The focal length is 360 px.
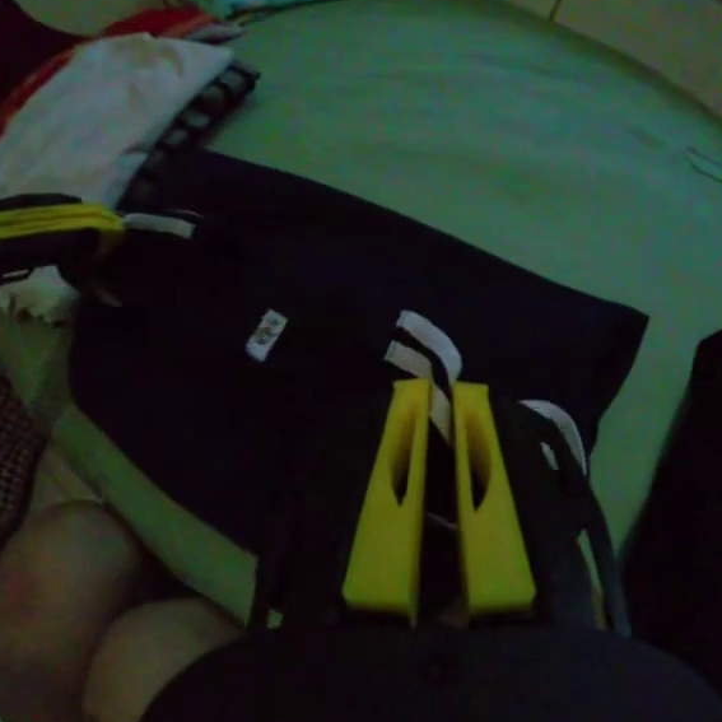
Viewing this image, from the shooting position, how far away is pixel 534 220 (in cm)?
35.0

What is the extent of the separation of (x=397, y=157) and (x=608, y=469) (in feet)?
1.340

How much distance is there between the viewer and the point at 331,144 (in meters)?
0.415

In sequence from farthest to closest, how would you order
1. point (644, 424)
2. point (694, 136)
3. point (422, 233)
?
point (694, 136)
point (422, 233)
point (644, 424)

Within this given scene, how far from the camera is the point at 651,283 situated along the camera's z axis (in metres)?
0.310

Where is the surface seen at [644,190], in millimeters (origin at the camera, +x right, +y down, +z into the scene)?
(409, -279, 392)

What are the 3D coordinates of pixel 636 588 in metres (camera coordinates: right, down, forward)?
(0.201, 0.175, 0.178)

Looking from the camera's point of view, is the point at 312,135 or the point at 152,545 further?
the point at 312,135

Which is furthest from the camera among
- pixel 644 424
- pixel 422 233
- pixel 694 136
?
pixel 694 136

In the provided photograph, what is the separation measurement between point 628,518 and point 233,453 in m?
0.314

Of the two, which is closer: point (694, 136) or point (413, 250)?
point (413, 250)

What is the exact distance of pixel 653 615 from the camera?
0.524 ft

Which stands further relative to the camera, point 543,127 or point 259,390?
point 543,127

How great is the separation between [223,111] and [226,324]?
1.155 feet

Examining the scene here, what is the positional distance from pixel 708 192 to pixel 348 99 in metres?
0.667

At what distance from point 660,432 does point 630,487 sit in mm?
65

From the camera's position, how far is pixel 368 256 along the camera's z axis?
324 millimetres

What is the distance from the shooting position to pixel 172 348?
11.40 inches

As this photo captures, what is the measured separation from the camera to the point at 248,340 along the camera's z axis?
0.286 m

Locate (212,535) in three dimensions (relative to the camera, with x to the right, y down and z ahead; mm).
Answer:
(-120, 127, 246)

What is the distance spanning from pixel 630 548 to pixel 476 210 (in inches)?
14.26

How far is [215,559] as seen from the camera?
0.239 meters

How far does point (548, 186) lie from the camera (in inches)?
14.89
